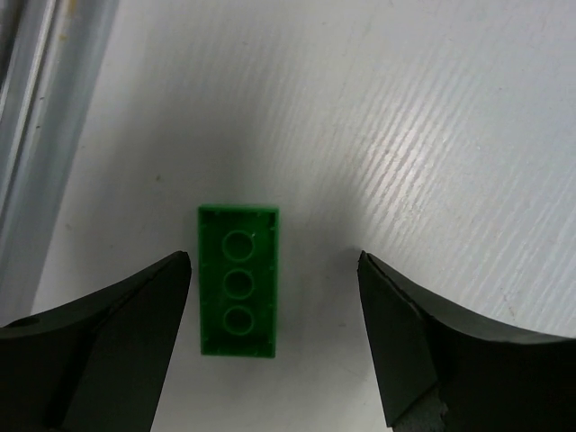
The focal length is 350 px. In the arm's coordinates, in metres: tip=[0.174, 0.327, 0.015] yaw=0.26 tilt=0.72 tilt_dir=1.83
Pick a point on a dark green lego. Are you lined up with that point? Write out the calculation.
Dark green lego: at (237, 234)
Spot straight below the gripper: (273, 260)
Error right in the picture ≈ -0.014 m
Error up in the picture ≈ 0.012 m
Picture right, in the arm's axes = (cos(yaw), sin(yaw)) = (cos(0.26), sin(0.26)) = (0.966, 0.257)
Picture up, in the arm's axes = (-sin(yaw), cos(yaw)) = (-0.257, 0.966)
Move = error right × picture right + error up × picture up = -0.014 × (0.966, 0.257) + 0.012 × (-0.257, 0.966) = (-0.017, 0.008) m
Goal = tip + move = (0.174, 0.327) + (-0.017, 0.008) = (0.157, 0.335) m
Length of the move = √((-0.017)² + 0.008²) = 0.019 m
Lined up (within 0.02 m)? 0.019 < 0.02, so yes
